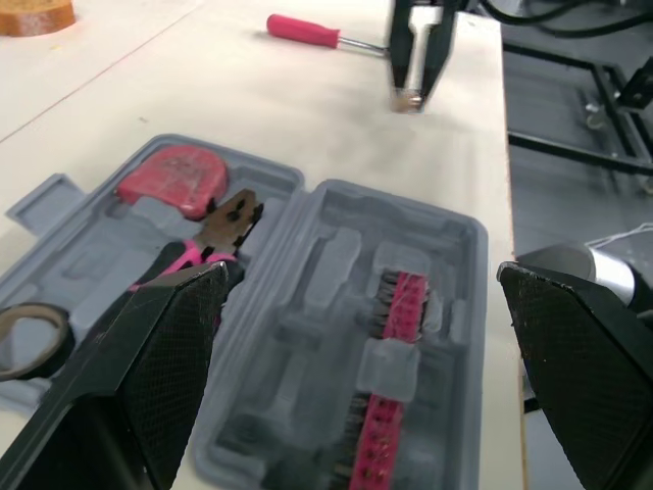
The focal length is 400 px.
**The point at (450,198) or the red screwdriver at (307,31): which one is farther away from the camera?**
the red screwdriver at (307,31)

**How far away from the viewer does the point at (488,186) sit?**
approximately 33 cm

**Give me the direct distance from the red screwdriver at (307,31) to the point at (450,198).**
approximately 28 cm

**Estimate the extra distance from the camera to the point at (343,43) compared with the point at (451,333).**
approximately 26 cm

